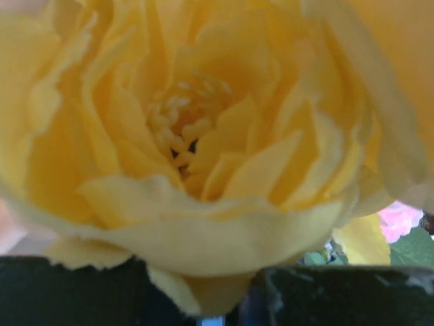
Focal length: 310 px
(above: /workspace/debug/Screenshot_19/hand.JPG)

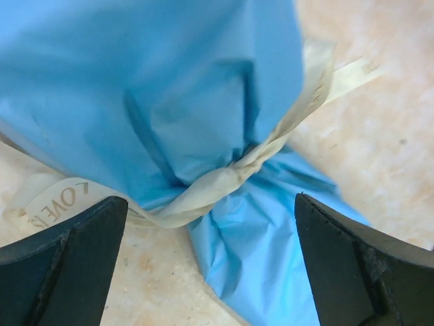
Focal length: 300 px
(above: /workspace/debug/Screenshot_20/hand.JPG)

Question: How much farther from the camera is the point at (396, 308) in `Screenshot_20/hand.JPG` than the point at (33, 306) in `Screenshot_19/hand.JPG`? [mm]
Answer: 35 mm

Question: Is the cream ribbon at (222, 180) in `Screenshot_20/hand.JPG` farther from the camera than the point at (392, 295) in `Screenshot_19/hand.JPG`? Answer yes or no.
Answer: yes

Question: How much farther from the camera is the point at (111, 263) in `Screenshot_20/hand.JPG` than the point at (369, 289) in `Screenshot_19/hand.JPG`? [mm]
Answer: 94 mm

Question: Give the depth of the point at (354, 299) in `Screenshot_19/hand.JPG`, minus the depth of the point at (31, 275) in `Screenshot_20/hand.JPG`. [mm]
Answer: -38 mm

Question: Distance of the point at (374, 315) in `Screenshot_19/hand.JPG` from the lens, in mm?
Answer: 32 mm

